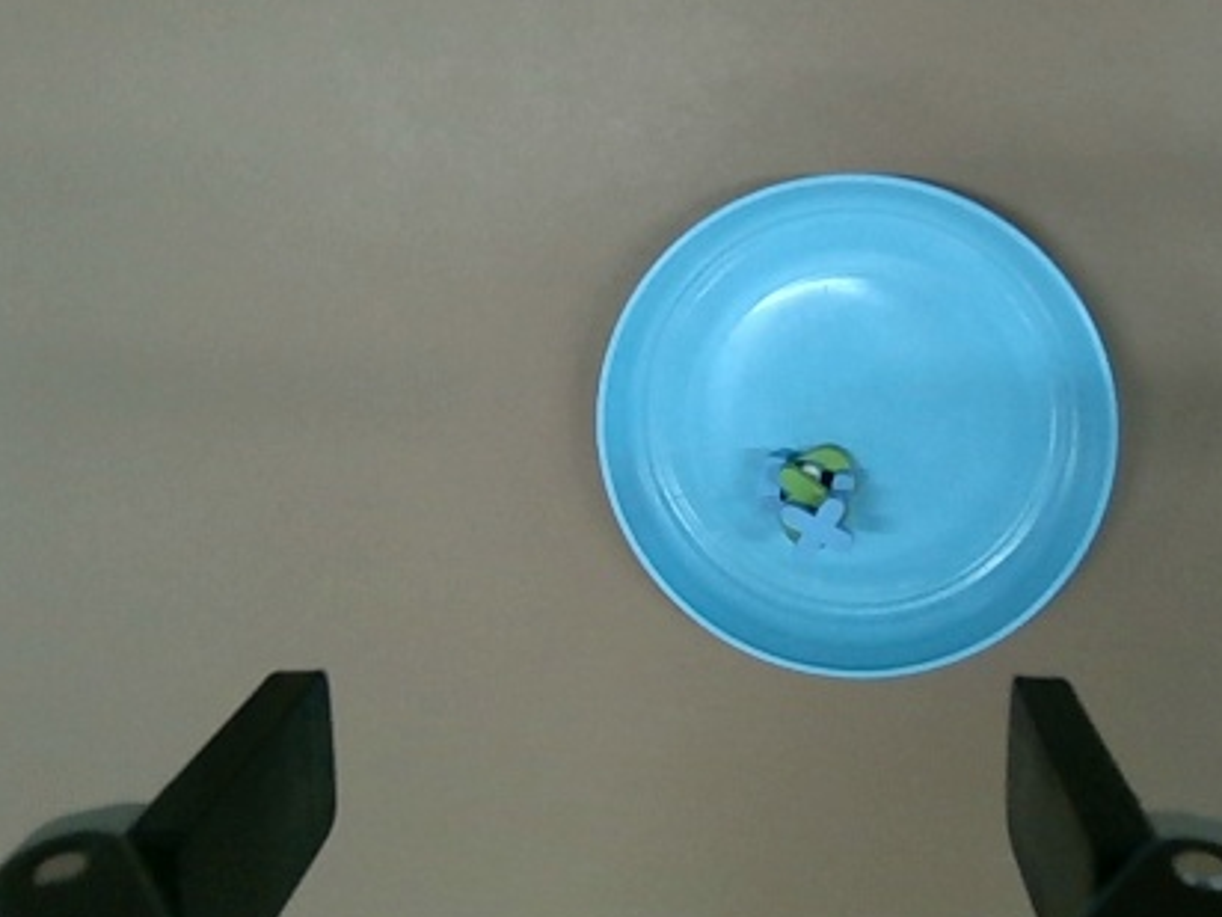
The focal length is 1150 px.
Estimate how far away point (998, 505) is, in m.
0.462
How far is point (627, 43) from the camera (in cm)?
46.3
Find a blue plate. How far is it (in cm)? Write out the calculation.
Pixel: (873, 316)
Edge pixels: (600, 425), (1116, 425)
Apparent size = 1116 - 600 = 516 px
Actual size ≈ 20.0 cm
Distance = focal length · actual size / apparent size = 1150 · 20.0 / 516 = 44.6 cm
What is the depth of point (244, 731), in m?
0.130
